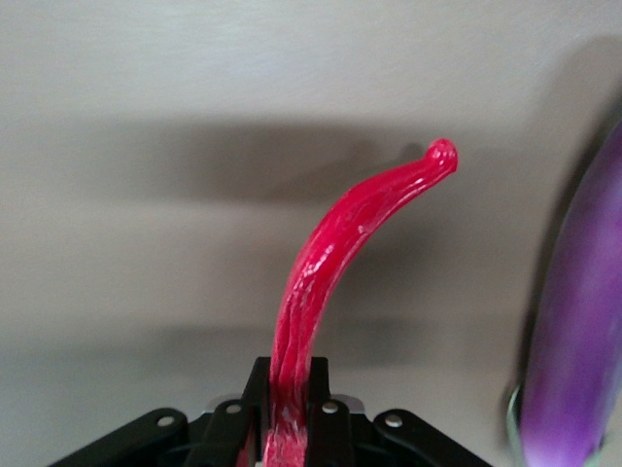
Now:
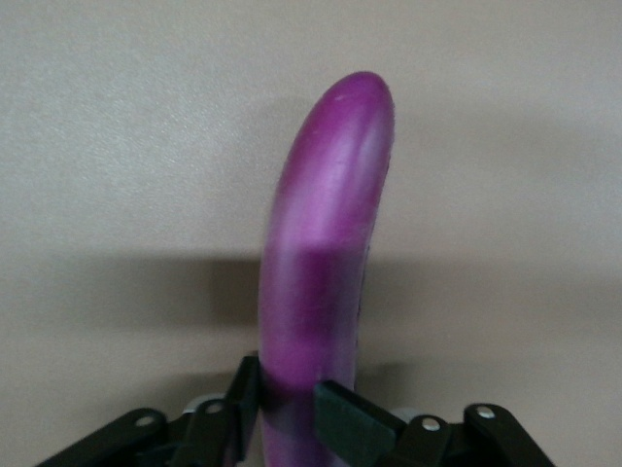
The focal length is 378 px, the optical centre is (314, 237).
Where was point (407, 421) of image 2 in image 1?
on the gripper
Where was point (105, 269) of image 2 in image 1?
[437, 213]
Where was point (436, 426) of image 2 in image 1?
on the gripper
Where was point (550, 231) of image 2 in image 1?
out of view
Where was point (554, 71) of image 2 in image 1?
out of view
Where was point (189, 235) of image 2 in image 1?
[512, 183]
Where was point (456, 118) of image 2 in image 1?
out of view
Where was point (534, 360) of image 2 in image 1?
out of view
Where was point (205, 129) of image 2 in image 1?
[552, 73]
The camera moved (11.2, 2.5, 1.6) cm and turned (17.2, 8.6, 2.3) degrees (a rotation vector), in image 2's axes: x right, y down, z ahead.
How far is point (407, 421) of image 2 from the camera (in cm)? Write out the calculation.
Match in image 1: it moves with the camera, so can't triangulate
Depth ≈ 11.3 cm
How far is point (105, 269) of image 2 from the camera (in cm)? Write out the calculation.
Match in image 1: (437, 213)
Lens distortion: small
With the camera's turn undone = (437, 213) rotated by (-17.2, -8.6, -2.3) degrees = (380, 323)
Disparity in x = 380 - 105 = 275 px
Pixels from centre = 380 - 314 = 66 px
Depth = (focal length × move right - pixels from centre × move ahead) / disparity = (378 × 11.2 - 66 × 1.6) / 275 = (4233.6 - 105.6) / 275 = 4128 / 275 = 15.0 cm
